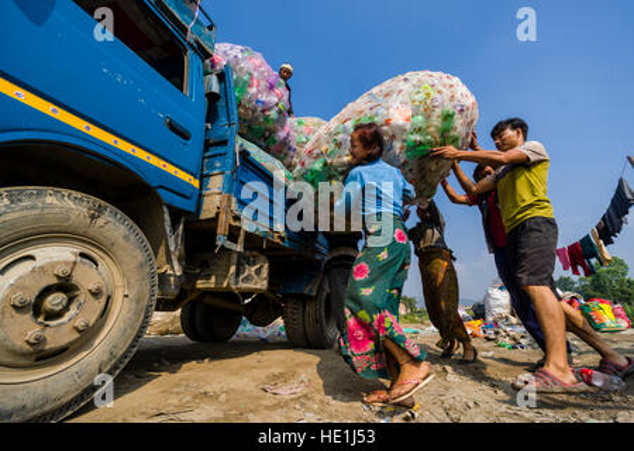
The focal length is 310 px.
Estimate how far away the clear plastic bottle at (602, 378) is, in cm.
171.7
